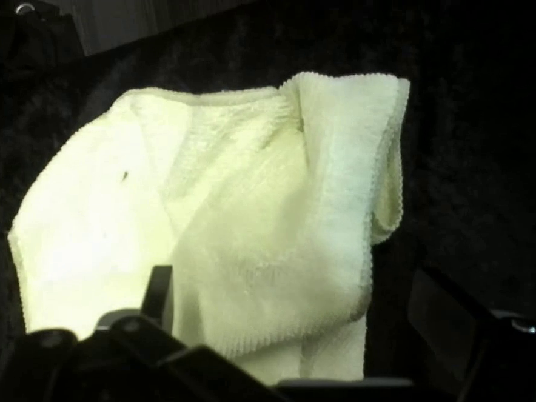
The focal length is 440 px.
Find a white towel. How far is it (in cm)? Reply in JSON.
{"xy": [233, 185], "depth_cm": 19.4}
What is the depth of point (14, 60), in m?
1.213
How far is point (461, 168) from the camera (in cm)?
22.3
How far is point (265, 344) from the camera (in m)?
0.170
